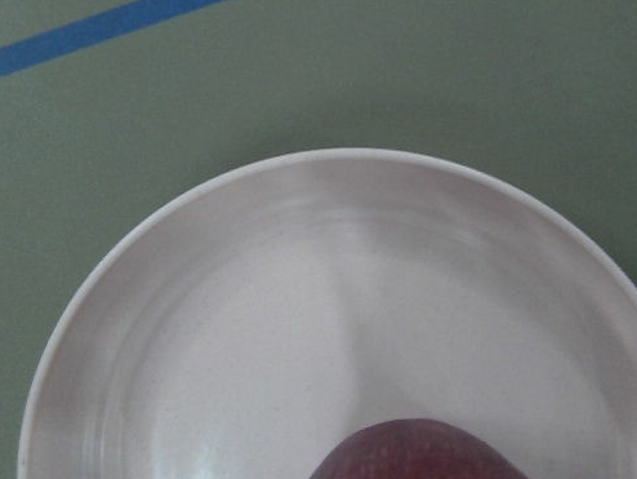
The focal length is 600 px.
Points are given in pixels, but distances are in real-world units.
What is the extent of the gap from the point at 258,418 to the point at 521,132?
0.424ft

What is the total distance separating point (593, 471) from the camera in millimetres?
180

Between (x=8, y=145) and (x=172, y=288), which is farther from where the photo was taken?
(x=8, y=145)

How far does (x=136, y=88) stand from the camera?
0.699ft

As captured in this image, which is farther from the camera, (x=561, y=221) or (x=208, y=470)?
(x=208, y=470)

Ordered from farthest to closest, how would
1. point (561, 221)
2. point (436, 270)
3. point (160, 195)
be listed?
point (160, 195), point (436, 270), point (561, 221)

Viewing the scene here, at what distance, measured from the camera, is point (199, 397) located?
0.203 m

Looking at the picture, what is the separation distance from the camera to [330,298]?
7.79 inches

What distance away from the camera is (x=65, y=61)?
8.51 inches

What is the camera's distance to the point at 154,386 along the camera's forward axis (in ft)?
0.666

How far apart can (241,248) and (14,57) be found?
0.360 feet

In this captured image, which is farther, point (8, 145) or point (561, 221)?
point (8, 145)

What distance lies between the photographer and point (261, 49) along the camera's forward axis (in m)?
0.207

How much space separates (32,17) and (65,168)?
55mm

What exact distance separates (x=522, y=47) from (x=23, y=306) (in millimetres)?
195

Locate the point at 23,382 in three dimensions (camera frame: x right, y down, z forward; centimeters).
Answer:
(-10.4, 5.1, 22.0)

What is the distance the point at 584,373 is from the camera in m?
0.179

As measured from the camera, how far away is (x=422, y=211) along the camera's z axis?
186 mm

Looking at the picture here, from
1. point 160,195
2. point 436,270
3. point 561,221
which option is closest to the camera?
point 561,221

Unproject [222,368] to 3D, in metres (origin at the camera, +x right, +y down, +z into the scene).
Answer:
(-0.032, 0.043, 0.202)

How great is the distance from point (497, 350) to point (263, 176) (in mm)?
92

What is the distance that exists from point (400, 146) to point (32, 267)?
13.6 cm

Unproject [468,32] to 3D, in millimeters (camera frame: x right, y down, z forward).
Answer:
(51, -70, 197)
